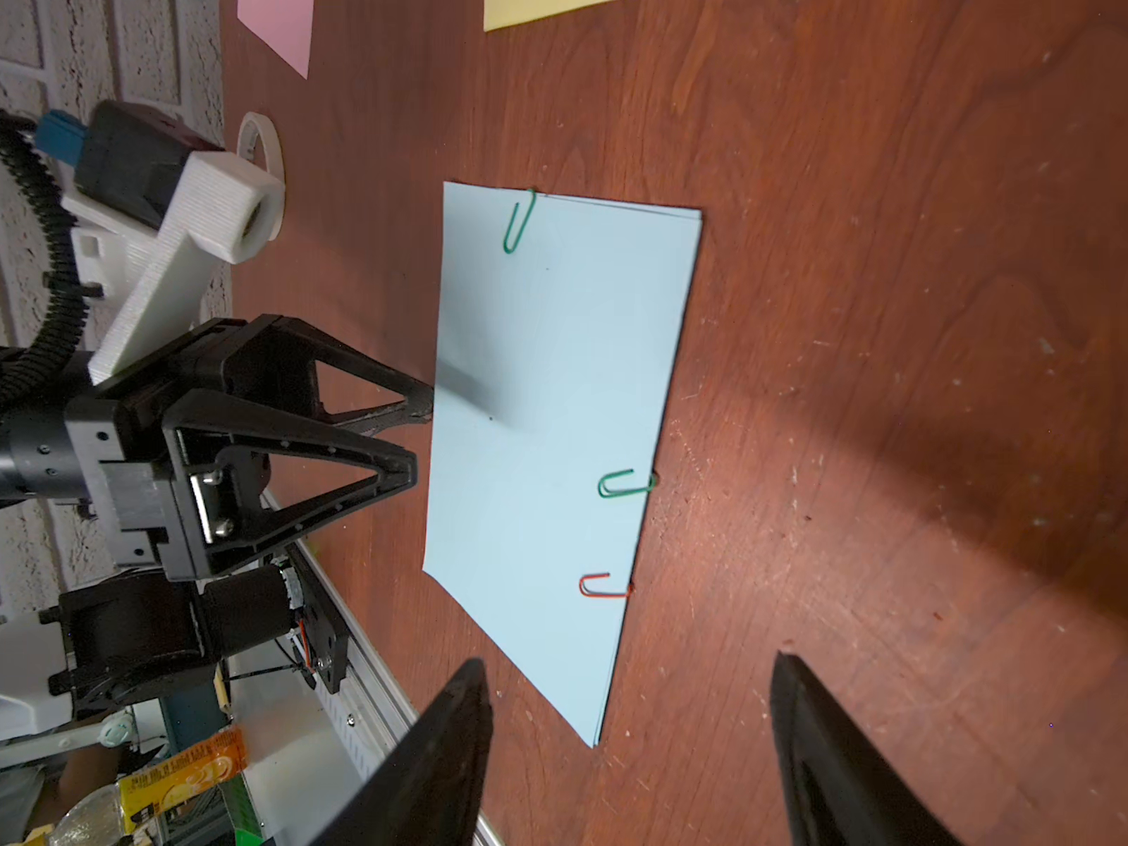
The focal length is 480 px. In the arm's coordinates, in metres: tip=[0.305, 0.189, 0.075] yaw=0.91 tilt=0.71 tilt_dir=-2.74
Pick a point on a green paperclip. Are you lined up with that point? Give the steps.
Green paperclip: at (604, 491)
Going straight down, the gripper lands at: (767, 564)
Gap right in the image ~ -0.068 m
Gap up in the image ~ 0.009 m
Image right, in the arm's axes = (cos(yaw), sin(yaw)) = (cos(0.91), sin(0.91)) = (0.614, 0.790)
Image up, in the arm's axes = (-sin(yaw), cos(yaw)) = (-0.790, 0.614)
Move = gap right * image right + gap up * image up = -0.068 * (0.614, 0.790) + 0.009 * (-0.790, 0.614) = (-0.049, -0.048) m
New position = tip + move = (0.305, 0.189) + (-0.049, -0.048) = (0.256, 0.141) m
Length of the move = sqrt((-0.049)**2 + (-0.048)**2) = 0.069 m
Lined up (within 0.02 m)? 0.069 >= 0.02, so no
